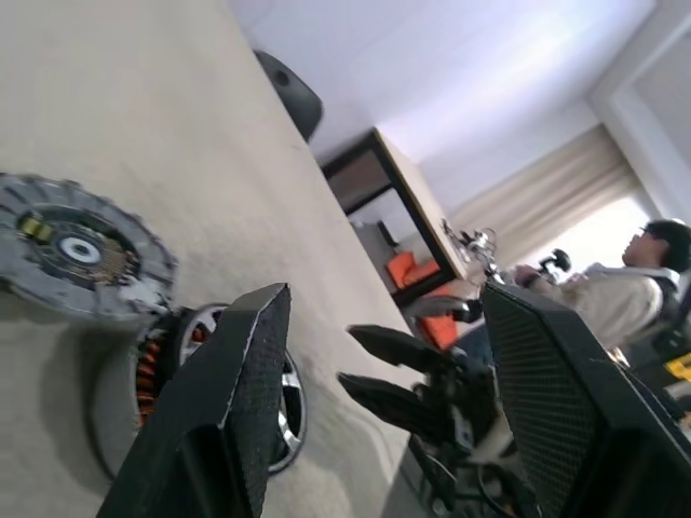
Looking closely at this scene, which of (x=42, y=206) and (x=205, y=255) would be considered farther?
(x=205, y=255)

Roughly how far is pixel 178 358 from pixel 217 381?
0.122 m

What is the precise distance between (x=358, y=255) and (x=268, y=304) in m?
0.518

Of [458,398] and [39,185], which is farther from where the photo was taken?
[458,398]

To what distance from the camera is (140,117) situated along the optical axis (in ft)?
1.008

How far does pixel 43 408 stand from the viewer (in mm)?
155

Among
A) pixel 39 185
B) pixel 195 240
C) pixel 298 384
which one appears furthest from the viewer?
pixel 195 240

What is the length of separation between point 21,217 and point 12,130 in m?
0.065

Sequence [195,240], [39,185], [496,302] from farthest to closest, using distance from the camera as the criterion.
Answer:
[195,240]
[39,185]
[496,302]

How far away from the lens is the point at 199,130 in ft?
1.234

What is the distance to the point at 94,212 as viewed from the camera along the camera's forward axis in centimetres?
19.9

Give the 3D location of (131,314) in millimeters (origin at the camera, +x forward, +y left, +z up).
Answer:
(177, 90, -23)

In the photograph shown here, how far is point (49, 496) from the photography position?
143 millimetres

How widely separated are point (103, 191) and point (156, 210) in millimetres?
36

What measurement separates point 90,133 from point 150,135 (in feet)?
0.187

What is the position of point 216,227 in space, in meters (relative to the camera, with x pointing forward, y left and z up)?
(0.318, 0.097, 0.025)

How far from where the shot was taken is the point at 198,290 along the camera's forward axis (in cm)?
26.0

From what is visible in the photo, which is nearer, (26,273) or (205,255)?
(26,273)

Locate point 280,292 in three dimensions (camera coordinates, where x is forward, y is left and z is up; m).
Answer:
(0.097, 0.015, -0.007)

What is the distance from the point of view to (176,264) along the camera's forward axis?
0.216 metres

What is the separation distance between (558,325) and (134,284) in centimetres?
17.4

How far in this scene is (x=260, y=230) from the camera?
1.250ft

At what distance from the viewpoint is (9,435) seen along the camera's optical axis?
14.2 centimetres
